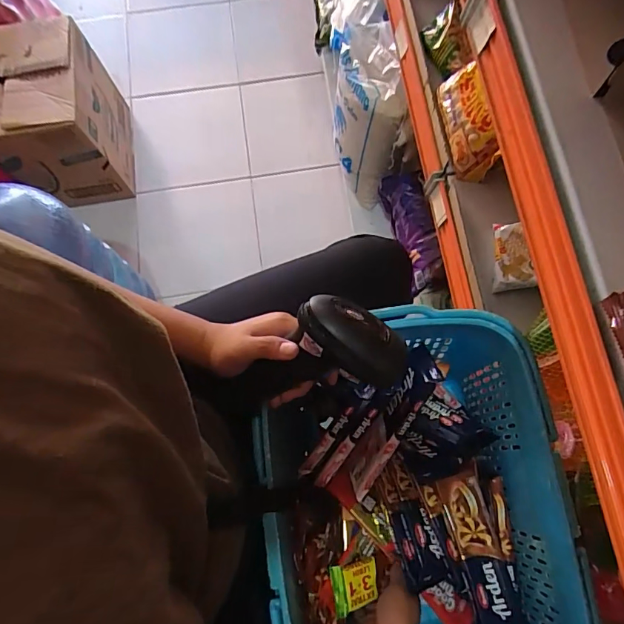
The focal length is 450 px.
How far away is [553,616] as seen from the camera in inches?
15.47

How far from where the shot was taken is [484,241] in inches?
23.08

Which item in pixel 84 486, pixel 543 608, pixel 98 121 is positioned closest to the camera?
pixel 84 486

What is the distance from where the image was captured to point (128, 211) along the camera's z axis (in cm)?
131.8

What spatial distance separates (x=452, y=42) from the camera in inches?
25.81

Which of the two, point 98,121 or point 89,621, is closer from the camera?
point 89,621

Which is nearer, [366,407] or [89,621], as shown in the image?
[89,621]

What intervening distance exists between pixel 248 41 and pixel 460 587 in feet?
5.22

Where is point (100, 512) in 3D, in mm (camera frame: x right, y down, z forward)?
(-93, 91, 203)

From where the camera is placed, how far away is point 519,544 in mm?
446

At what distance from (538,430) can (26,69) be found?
1258 mm

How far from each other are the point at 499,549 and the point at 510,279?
0.32 m

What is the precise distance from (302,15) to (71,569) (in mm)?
1519

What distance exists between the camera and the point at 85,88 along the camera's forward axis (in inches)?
45.08

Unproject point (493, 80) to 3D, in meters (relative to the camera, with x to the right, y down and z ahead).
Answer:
(0.159, -0.196, 0.395)

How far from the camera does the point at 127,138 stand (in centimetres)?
129.4

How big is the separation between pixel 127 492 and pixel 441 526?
38.4 cm

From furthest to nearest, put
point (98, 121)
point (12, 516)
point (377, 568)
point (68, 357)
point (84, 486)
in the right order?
point (98, 121) > point (377, 568) > point (68, 357) > point (84, 486) > point (12, 516)

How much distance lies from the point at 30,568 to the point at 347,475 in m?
0.38

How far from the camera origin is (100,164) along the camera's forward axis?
116.2 cm

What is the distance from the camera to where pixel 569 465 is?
422 millimetres

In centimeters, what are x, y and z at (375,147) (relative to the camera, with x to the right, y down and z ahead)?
(13.5, -32.3, 93.2)
